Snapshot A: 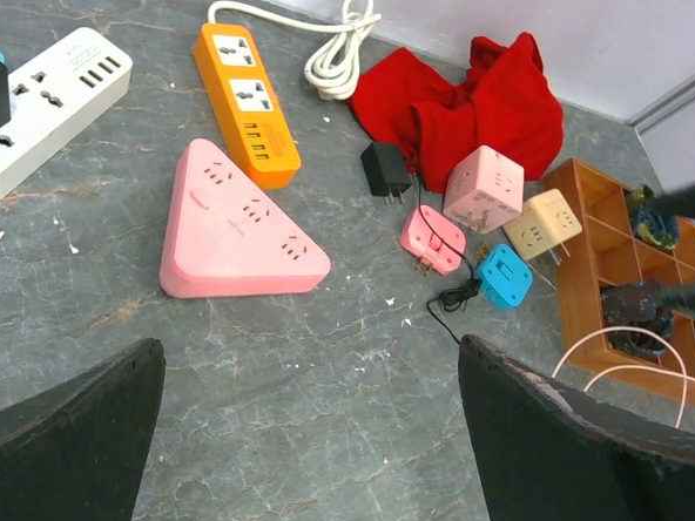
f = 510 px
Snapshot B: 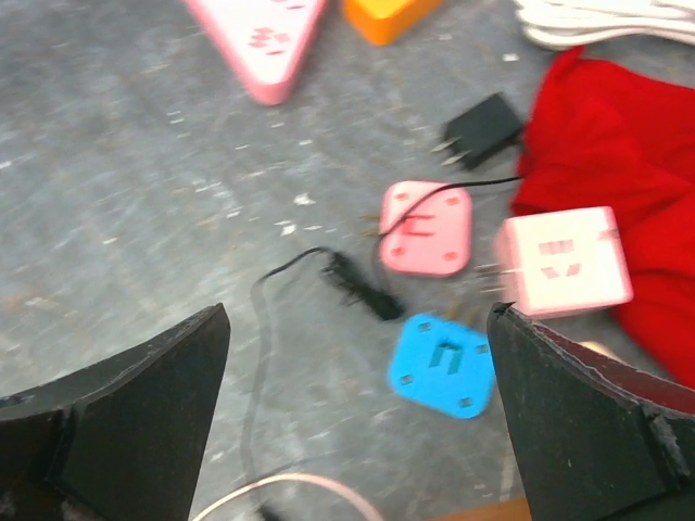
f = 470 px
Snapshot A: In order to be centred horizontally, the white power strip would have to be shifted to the right.
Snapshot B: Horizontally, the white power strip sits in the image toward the right.
